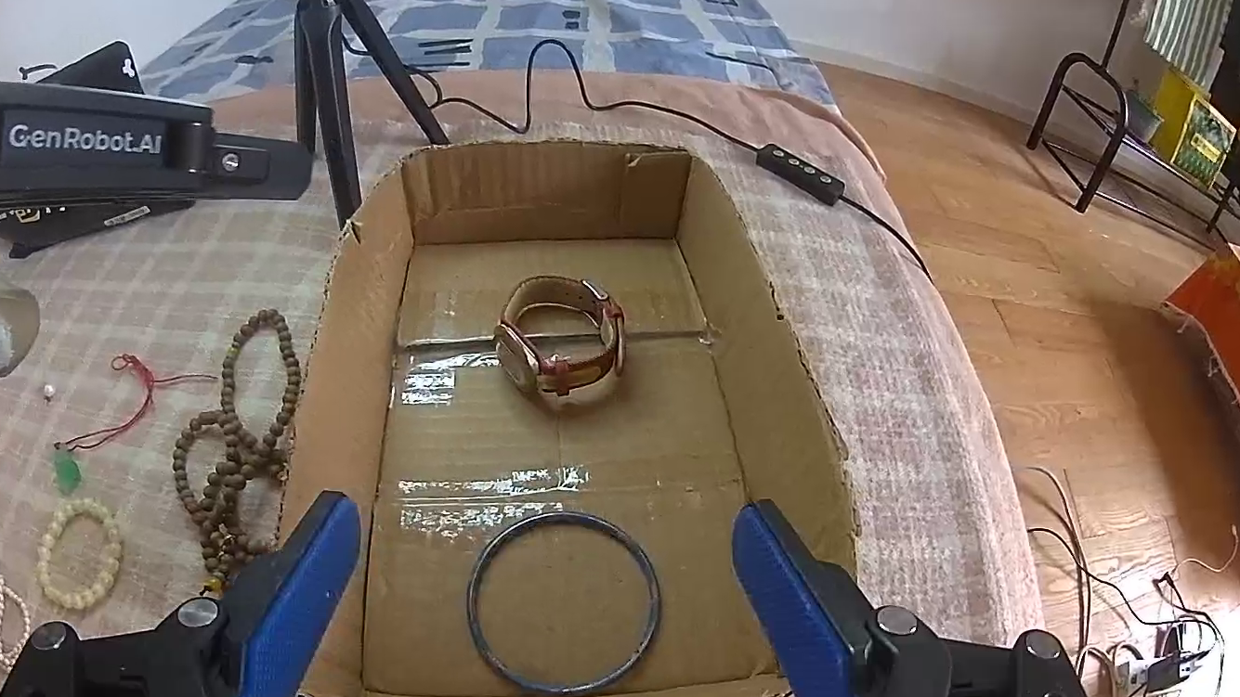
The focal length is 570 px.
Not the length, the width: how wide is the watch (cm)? 5.7 cm wide.
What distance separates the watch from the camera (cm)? Somewhere near 23.8 cm.
